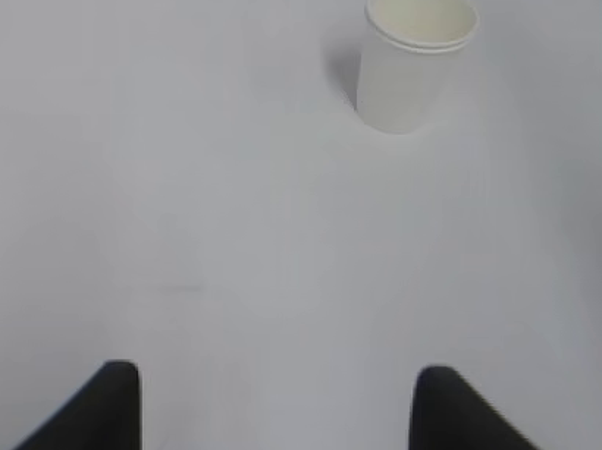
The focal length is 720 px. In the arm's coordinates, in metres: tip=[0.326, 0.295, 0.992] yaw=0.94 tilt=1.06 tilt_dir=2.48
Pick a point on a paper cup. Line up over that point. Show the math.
Paper cup: pixel (414, 53)
Where the gripper would land: below the picture
Offset right in the picture ≈ 0.091 m
Offset up in the picture ≈ 0.298 m
Picture right, in the arm's axes = (cos(yaw), sin(yaw)) = (cos(0.94), sin(0.94)) = (0.590, 0.808)
Picture up, in the arm's axes = (-sin(yaw), cos(yaw)) = (-0.808, 0.590)
Move = offset right × picture right + offset up × picture up = 0.091 × (0.590, 0.808) + 0.298 × (-0.808, 0.590) = (-0.187, 0.249) m
Goal = tip + move = (0.326, 0.295) + (-0.187, 0.249) = (0.139, 0.544) m
Distance to move = √((-0.187)² + 0.249²) = 0.311 m
Lined up already (within 0.02 m)? 0.311 ≥ 0.02, so no
